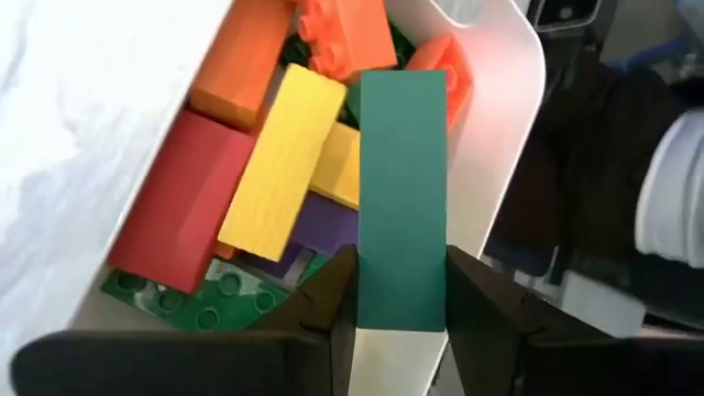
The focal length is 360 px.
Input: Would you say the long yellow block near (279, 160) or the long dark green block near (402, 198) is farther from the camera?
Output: The long yellow block
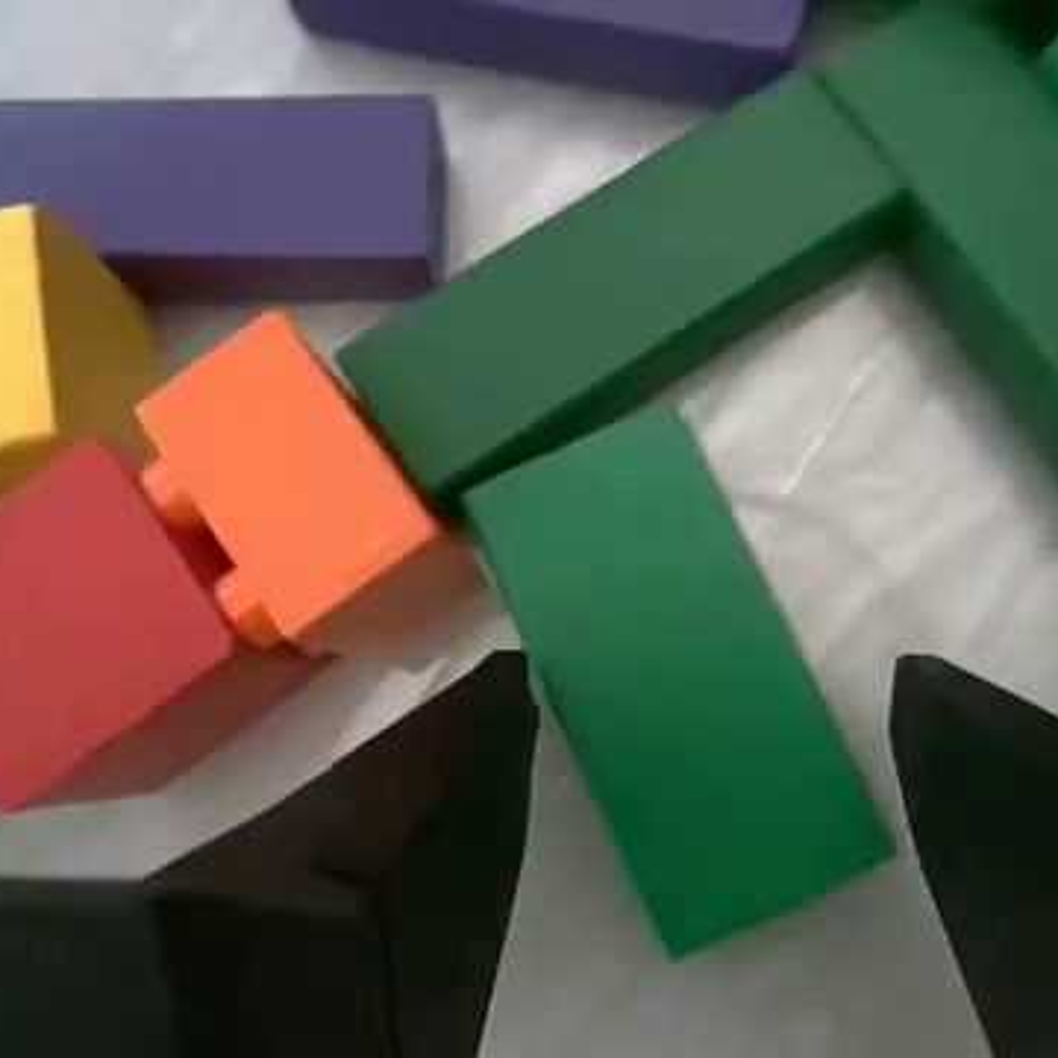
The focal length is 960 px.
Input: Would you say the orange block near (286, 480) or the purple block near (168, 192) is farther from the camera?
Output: The purple block
